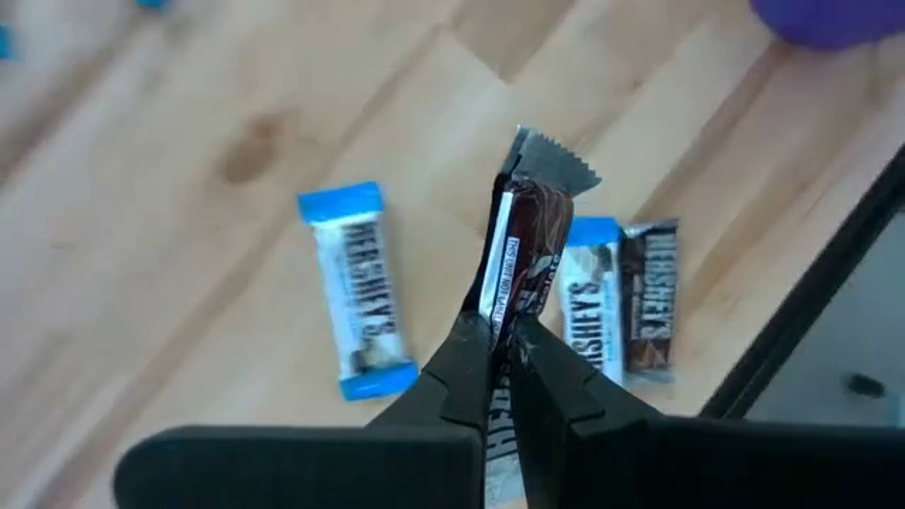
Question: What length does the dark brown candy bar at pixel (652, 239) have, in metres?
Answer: 0.075 metres.

